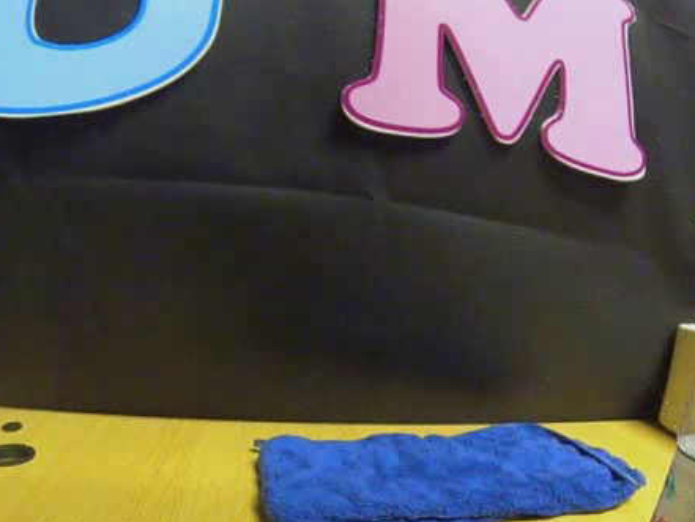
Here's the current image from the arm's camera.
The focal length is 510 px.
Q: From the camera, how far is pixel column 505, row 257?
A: 21.0 in.
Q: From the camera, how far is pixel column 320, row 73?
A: 18.2 in.
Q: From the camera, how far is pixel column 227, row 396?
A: 20.8 in.
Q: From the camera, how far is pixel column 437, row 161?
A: 19.6 in.
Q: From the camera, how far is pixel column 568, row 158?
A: 20.1 in.
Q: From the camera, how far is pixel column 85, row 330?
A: 18.8 in.
